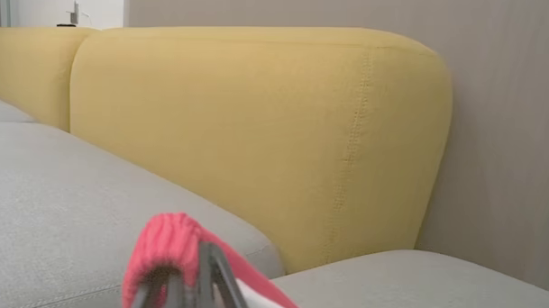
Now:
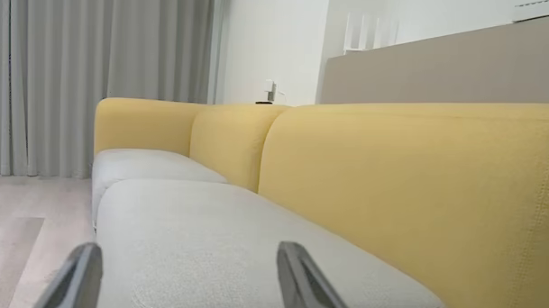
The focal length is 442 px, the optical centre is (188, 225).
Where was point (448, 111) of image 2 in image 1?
[261, 34]
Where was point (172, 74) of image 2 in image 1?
out of view
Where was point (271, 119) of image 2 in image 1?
[76, 44]
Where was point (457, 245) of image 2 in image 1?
[279, 179]
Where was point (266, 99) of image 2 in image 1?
[68, 21]
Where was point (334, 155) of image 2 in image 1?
[148, 85]
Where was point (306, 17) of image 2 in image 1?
out of view
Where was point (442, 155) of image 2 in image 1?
[259, 83]
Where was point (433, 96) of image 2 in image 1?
[241, 20]
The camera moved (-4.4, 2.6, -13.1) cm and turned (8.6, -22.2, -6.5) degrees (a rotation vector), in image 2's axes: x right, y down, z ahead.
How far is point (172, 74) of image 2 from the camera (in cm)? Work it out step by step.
In image 1: out of view, so can't triangulate
Depth ≈ 362.4 cm
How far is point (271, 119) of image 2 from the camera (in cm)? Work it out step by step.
In image 1: (76, 44)
Lens distortion: small
Corrected for the turn = (76, 44) rotated by (-8.6, 22.2, 6.5) degrees = (267, 119)
Parallax in x = 267 - 271 = -4 px, too small to triangulate
Depth ≈ 171.4 cm
